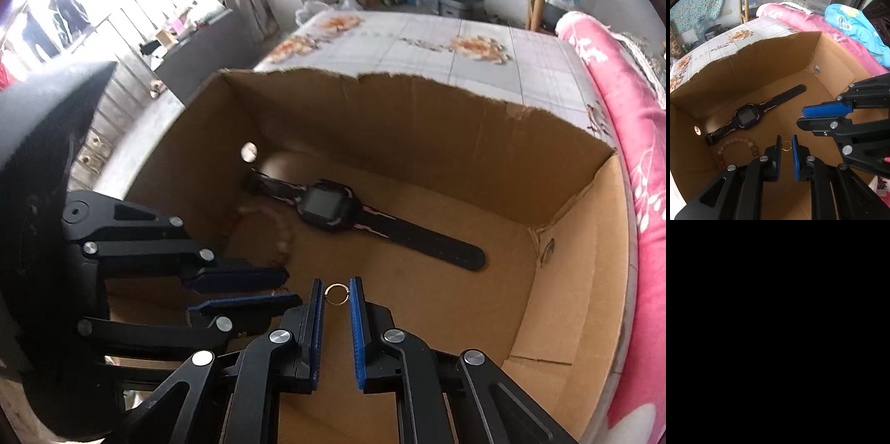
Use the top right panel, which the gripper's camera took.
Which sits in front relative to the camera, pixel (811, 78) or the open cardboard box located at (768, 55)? open cardboard box located at (768, 55)
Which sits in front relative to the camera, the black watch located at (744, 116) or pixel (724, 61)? pixel (724, 61)
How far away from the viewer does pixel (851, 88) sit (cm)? 9.8
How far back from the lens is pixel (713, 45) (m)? 0.296
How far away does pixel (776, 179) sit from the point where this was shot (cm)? 6.4
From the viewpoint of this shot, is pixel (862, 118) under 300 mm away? Yes.
